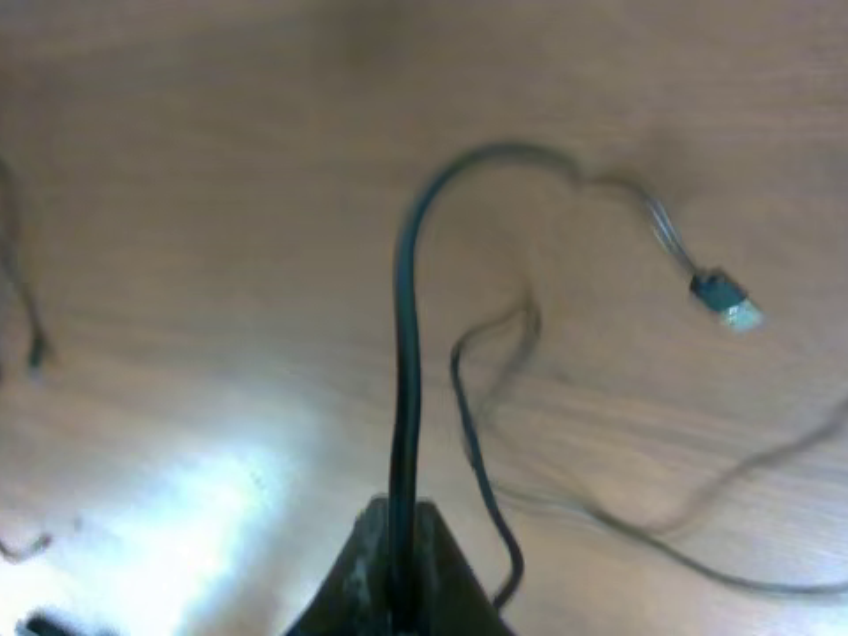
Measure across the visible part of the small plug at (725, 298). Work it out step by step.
Real size ≈ 3.7 cm
Endpoints: (699, 272), (753, 326)
Apparent size = √((753 − 699)² + (326 − 272)²) = 76 px
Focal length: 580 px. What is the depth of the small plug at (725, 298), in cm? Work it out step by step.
Distance from the camera = focal length × real size ÷ apparent size = 580 × 3.7 ÷ 76 = 28.2 cm
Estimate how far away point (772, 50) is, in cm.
27.4
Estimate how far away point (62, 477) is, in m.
0.585
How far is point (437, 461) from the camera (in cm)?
37.8
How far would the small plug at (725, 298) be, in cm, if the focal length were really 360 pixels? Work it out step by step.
Distance from the camera = focal length × real size ÷ apparent size = 360 × 3.7 ÷ 76 = 17.5 cm
